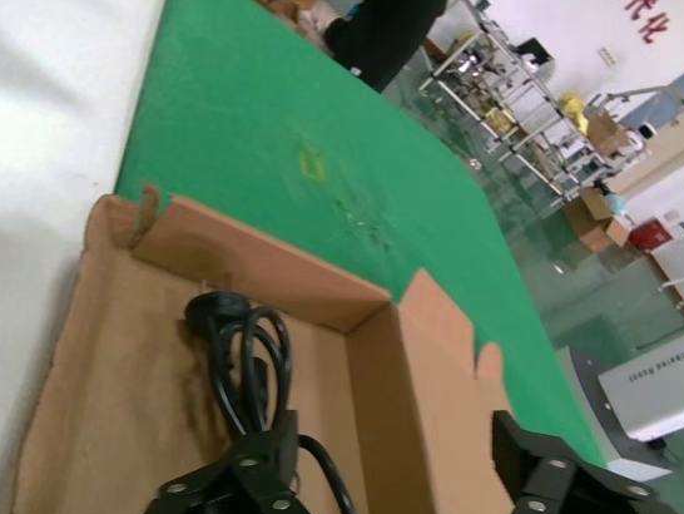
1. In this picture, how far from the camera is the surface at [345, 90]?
27.1in
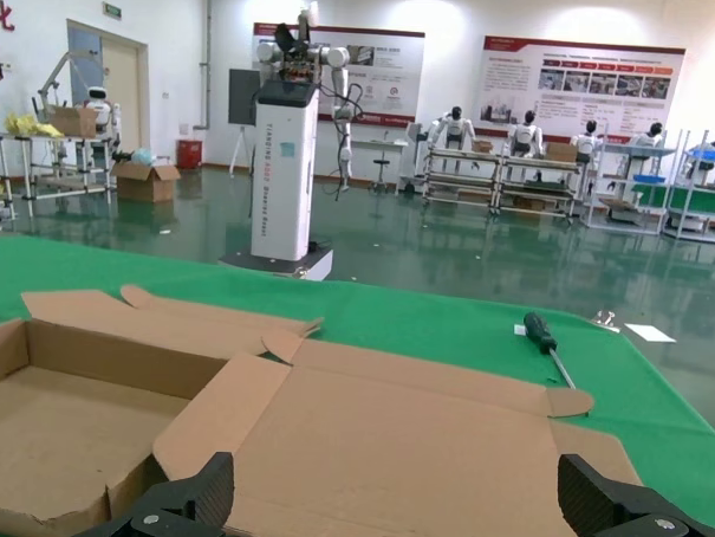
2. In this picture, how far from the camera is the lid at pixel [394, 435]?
13.7in
